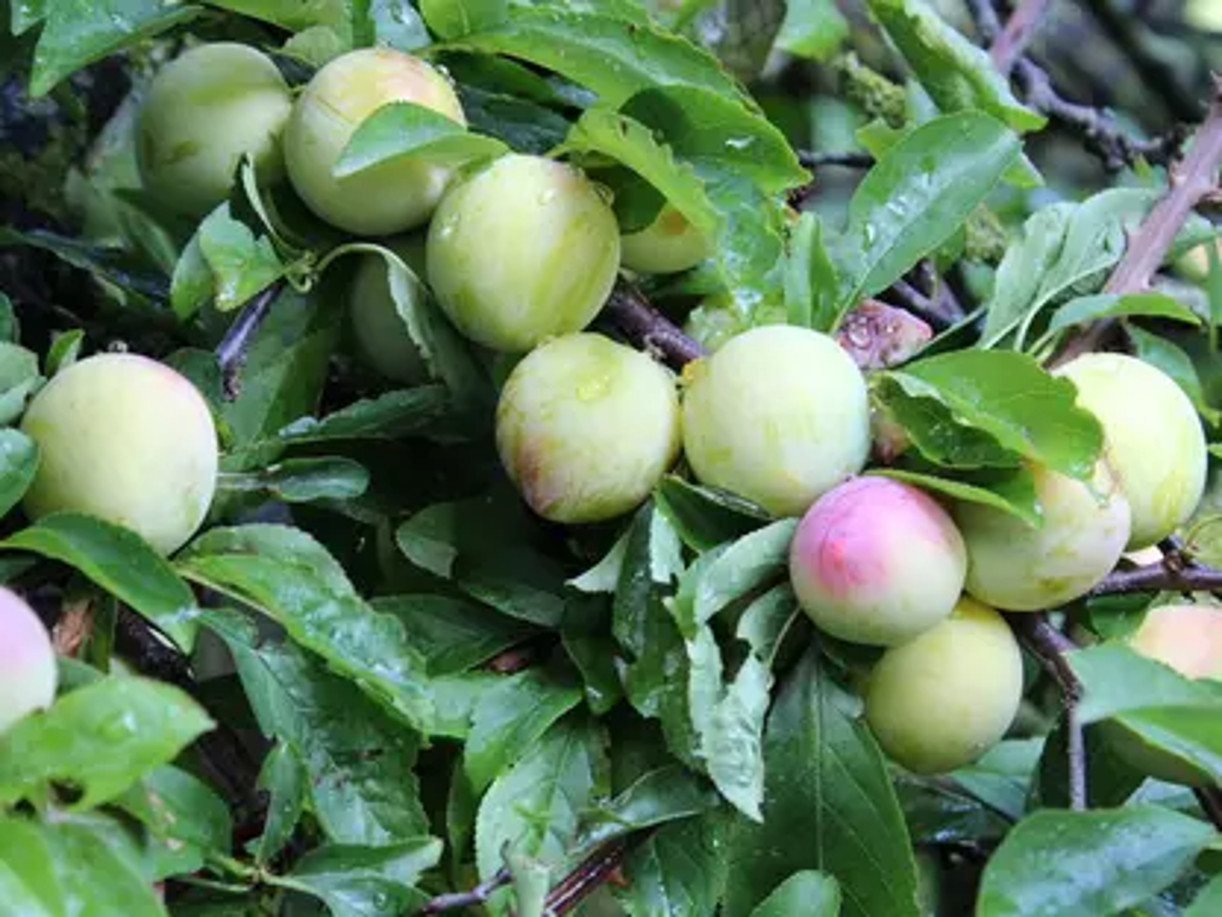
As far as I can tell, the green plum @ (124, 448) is 536 millimetres from the camera.
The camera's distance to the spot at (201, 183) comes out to 636 millimetres.
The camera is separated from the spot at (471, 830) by 599 millimetres.
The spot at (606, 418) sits 585 millimetres from the camera.
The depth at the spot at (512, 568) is 624 millimetres.
